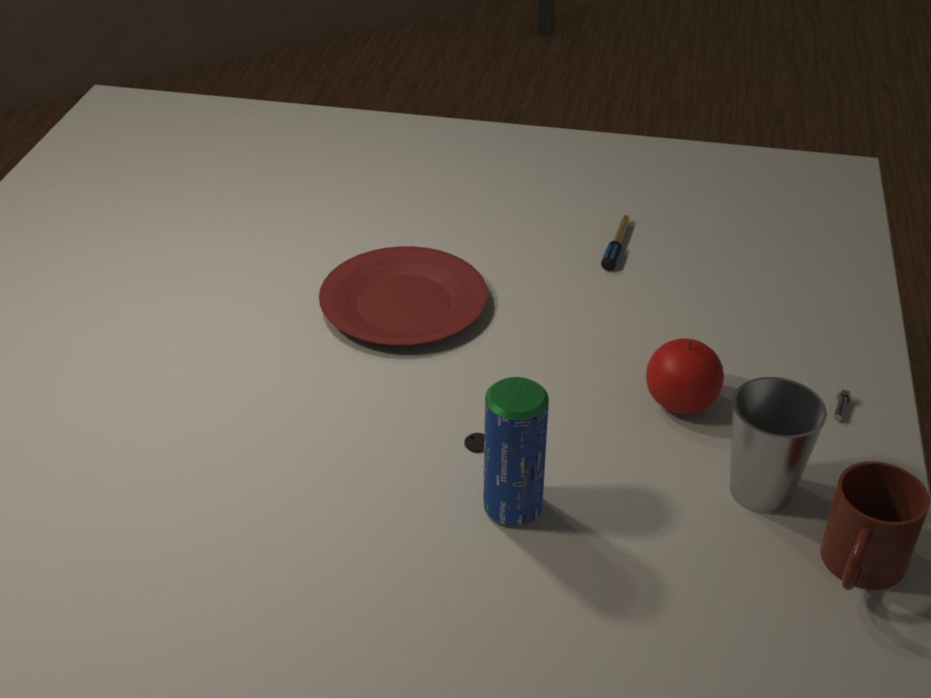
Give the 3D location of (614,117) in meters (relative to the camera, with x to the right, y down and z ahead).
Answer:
(0.416, -0.646, 3.330)

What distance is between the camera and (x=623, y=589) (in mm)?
1001

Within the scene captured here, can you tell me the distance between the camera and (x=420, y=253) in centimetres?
136.7

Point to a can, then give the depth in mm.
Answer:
(514, 450), 994 mm

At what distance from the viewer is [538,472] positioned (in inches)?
40.29

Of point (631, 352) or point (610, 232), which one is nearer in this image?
point (631, 352)

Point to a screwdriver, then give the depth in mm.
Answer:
(614, 247), 1374 mm

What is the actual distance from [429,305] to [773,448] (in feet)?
1.45

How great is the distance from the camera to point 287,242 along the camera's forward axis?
141.1 centimetres

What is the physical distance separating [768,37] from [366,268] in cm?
277.1

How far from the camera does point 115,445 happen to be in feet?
3.73

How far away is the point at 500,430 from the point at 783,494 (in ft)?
0.88

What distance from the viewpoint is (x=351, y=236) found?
55.94 inches

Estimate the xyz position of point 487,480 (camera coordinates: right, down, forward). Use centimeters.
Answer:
(1.9, 11.4, 103.6)

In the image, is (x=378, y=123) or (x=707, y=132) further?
(x=707, y=132)

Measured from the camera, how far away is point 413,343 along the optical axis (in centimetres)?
123.2

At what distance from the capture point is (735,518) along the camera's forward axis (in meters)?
1.06

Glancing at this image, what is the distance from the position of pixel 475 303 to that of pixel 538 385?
1.007 ft

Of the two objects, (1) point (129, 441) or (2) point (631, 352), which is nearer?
(1) point (129, 441)
